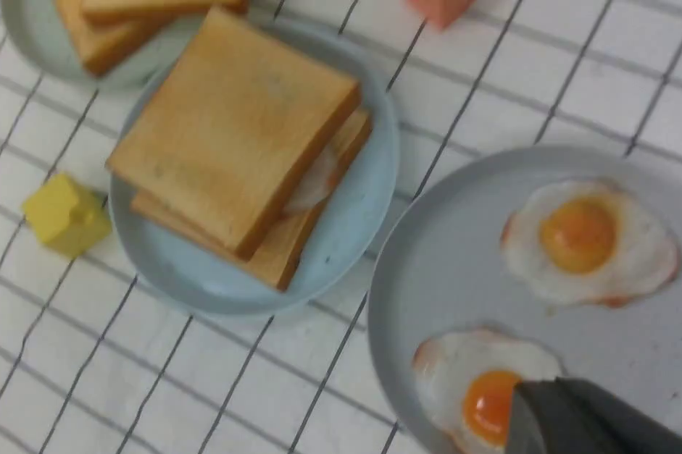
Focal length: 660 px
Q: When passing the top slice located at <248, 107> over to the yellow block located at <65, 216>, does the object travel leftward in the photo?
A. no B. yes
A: B. yes
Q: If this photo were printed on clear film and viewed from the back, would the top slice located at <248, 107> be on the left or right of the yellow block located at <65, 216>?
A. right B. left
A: B. left
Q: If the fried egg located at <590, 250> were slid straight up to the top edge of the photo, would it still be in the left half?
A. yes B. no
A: B. no
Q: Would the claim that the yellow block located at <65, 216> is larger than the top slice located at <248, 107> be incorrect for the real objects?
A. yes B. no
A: A. yes
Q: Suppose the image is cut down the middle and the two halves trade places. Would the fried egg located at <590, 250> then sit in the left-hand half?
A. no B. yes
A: B. yes
